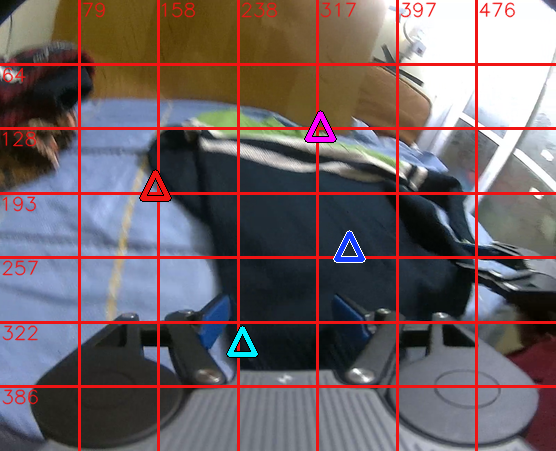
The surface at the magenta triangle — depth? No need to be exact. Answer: 617mm
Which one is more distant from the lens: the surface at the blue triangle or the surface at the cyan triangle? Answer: The surface at the blue triangle
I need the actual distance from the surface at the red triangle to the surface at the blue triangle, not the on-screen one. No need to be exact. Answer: 210mm
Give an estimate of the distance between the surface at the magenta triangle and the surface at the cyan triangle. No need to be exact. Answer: 596mm
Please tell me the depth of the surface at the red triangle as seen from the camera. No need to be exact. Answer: 249mm
